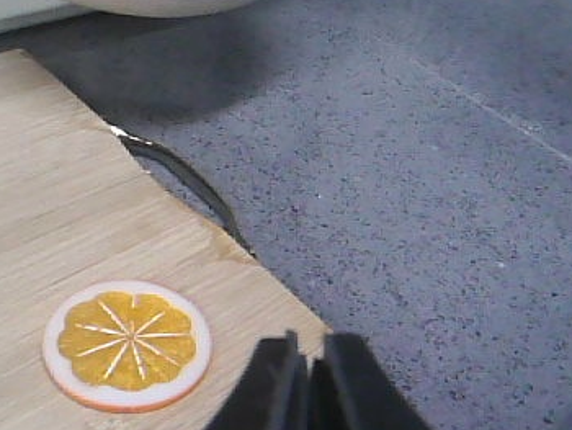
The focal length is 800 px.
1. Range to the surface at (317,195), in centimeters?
39.6 centimeters
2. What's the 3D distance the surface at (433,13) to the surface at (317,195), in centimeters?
23.5 centimeters
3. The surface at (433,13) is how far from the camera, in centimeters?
56.8 centimeters
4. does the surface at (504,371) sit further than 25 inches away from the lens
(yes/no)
No
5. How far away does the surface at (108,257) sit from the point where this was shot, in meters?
0.321 meters
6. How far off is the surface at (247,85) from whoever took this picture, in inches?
18.0 inches
